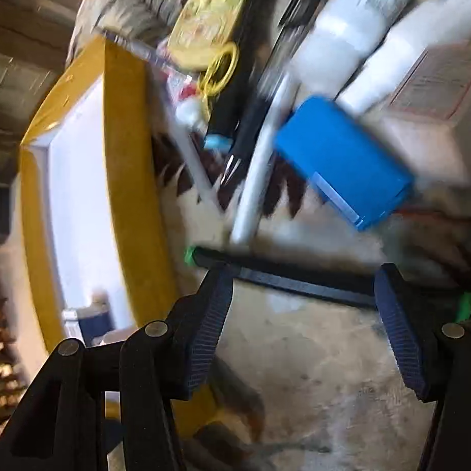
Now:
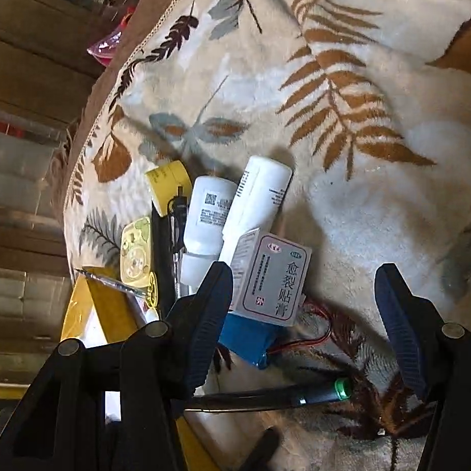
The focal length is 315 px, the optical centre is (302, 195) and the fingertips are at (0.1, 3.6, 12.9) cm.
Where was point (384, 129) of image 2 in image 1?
out of view
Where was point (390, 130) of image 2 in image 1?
out of view
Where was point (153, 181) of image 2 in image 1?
out of view
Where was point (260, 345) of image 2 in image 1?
[390, 193]
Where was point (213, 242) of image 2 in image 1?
[372, 36]
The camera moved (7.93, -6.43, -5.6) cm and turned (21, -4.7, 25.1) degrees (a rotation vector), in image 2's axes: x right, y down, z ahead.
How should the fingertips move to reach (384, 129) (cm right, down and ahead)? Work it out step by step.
Same point in image 1: out of view, so can't triangulate
Depth by eye: about 16.6 cm
Right of the camera: about 4.5 cm
Down from the camera: about -3.6 cm
From the fingertips = (right, down, depth) - fingertips = (4.5, -3.6, 16.6) - (0.1, 3.6, 12.9) = (4.4, -7.2, 3.7) cm
Would the fingertips close on that exact spot? no
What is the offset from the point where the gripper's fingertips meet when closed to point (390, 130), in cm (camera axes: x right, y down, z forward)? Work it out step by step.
Same point in image 1: out of view, so can't triangulate
Depth by eye: about 16.5 cm
Right of the camera: about 4.8 cm
Down from the camera: about -3.6 cm
From the fingertips = (right, down, depth) - fingertips = (4.8, -3.6, 16.5) - (0.1, 3.6, 12.9) = (4.7, -7.2, 3.6) cm
Would the fingertips close on that exact spot? no
